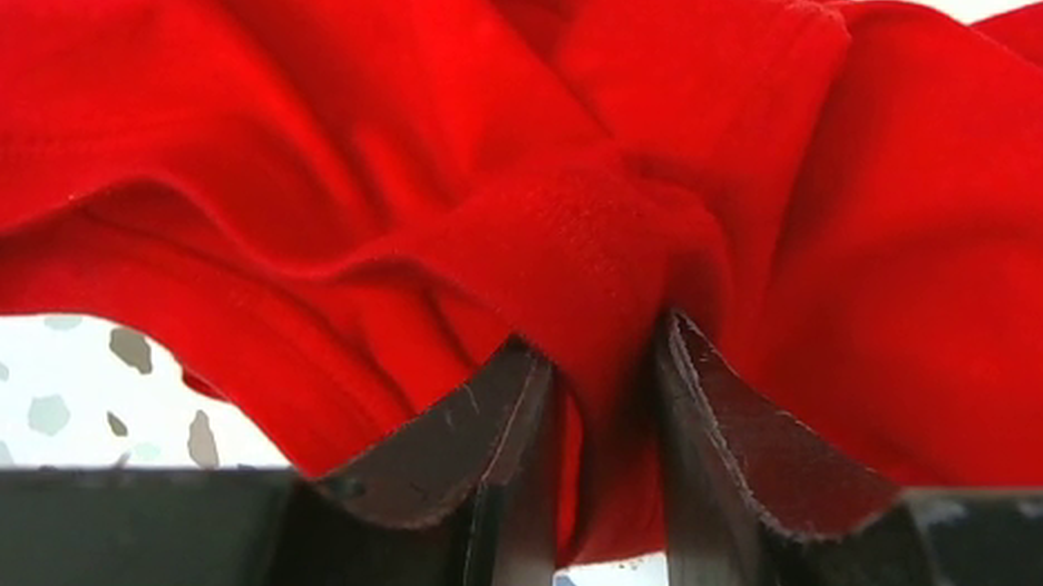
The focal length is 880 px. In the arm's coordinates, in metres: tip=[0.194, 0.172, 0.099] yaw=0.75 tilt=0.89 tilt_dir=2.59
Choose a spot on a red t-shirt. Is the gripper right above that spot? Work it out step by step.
Red t-shirt: at (342, 119)
Spot straight below the gripper: (713, 281)
Gap right in the picture ≈ -0.074 m
Gap up in the picture ≈ 0.041 m
Picture right, in the arm's axes = (cos(yaw), sin(yaw)) = (cos(0.75), sin(0.75)) = (0.732, 0.682)
Picture up, in the arm's axes = (-sin(yaw), cos(yaw)) = (-0.682, 0.732)
Move = gap right × picture right + gap up × picture up = -0.074 × (0.732, 0.682) + 0.041 × (-0.682, 0.732) = (-0.082, -0.020) m
New position = tip + move = (0.194, 0.172) + (-0.082, -0.020) = (0.112, 0.152) m
Distance to move = √((-0.082)² + (-0.020)²) = 0.084 m
Lined up (within 0.02 m)? 0.084 ≥ 0.02, so no
